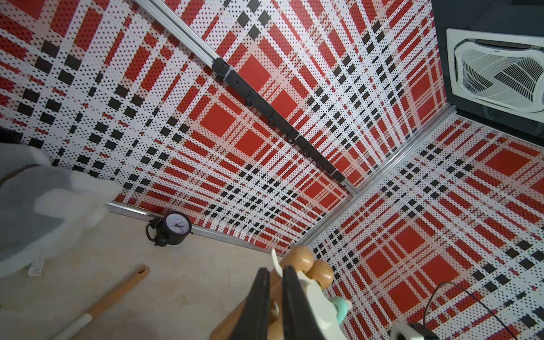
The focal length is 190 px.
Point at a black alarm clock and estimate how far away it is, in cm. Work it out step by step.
Position in the image: (172, 227)
Edges: (163, 216), (175, 244)
Span in pixels = √((175 − 163)² + (244 − 216)²) = 30 px
Physical span ≈ 8.4 cm
Distance from the camera = focal length × physical span ÷ span in pixels = 190 × 8.4 ÷ 30 = 53.2 cm
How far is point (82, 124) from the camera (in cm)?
42.6
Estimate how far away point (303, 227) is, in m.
0.929
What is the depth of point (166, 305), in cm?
43.8
